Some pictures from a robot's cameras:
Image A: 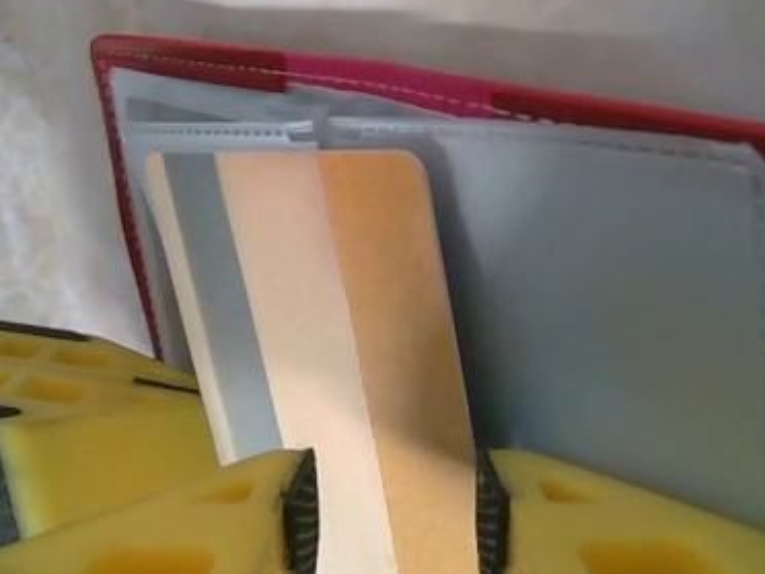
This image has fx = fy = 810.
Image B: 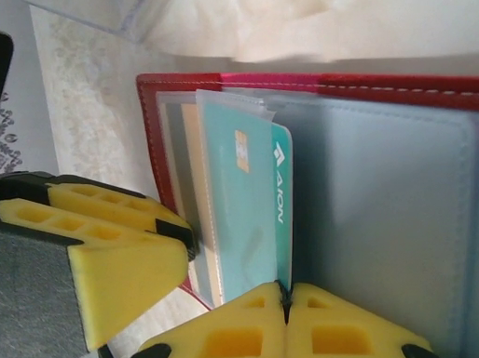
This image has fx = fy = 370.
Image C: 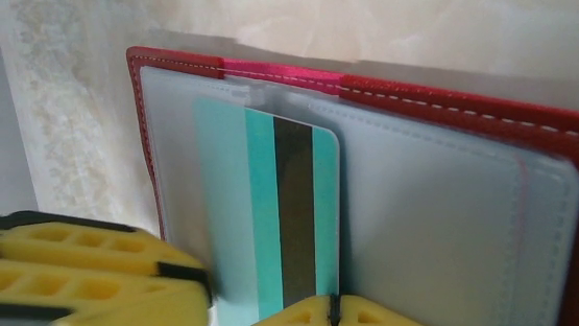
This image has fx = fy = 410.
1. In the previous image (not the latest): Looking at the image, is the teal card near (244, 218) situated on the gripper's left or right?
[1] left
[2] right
1
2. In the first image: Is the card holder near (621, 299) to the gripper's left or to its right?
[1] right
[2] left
1
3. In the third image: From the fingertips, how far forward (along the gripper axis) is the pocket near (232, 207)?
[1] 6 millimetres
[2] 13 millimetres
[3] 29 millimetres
3
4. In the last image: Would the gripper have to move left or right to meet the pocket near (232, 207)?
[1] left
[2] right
1
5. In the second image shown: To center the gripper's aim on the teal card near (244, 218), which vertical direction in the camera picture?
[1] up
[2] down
1
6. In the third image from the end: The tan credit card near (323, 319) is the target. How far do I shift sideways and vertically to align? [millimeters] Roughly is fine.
9 millimetres to the left and 14 millimetres up.
